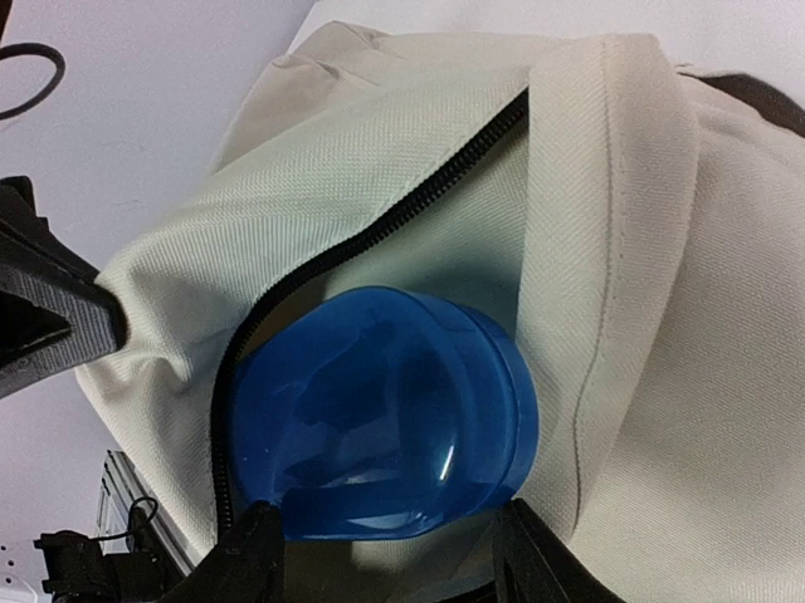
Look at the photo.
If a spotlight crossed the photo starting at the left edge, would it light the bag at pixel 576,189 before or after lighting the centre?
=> after
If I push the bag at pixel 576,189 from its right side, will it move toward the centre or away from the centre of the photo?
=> toward the centre
